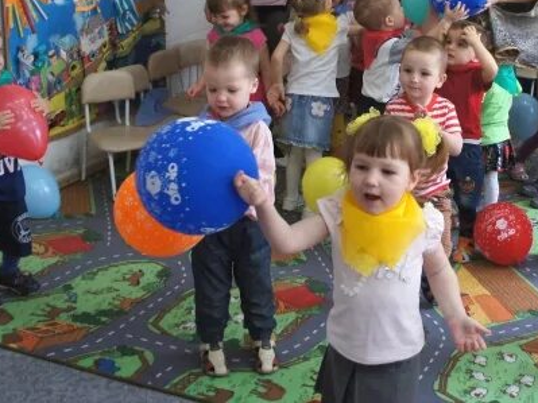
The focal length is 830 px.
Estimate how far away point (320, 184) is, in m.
2.695
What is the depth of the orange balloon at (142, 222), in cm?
227.5
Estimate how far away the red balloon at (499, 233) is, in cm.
325.4
